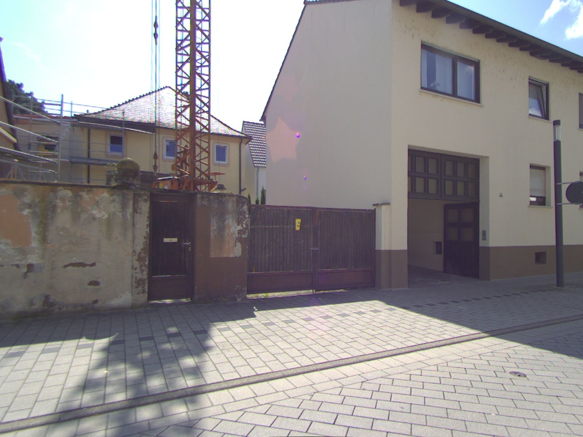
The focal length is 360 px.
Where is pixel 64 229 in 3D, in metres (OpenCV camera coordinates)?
(-3.82, 0.19, 6.30)

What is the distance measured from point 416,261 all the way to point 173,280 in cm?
958

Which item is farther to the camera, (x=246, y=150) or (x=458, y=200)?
(x=246, y=150)

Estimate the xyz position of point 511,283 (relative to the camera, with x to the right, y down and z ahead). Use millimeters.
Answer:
(6066, 1726, 9515)

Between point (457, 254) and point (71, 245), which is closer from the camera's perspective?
point (71, 245)

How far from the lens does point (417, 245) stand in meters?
13.6

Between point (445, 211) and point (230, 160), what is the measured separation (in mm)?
16720

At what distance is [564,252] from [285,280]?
425 inches

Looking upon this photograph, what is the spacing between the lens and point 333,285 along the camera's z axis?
8.82 meters

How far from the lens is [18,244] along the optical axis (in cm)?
603

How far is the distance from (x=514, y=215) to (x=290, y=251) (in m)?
7.76

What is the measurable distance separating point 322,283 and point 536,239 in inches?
324

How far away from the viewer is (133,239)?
6729 millimetres

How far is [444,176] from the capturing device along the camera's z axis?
408 inches

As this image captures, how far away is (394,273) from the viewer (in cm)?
906

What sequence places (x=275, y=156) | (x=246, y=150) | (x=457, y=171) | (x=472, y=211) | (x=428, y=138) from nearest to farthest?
(x=428, y=138) → (x=472, y=211) → (x=457, y=171) → (x=275, y=156) → (x=246, y=150)

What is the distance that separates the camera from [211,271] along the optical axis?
730 centimetres

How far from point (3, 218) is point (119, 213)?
1.61m

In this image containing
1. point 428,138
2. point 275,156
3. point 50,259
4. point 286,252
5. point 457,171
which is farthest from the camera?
point 275,156

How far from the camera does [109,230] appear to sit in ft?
21.5

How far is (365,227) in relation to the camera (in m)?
9.13

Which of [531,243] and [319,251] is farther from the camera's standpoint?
[531,243]

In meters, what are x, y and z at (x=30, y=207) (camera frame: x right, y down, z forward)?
(-4.21, -0.17, 6.07)
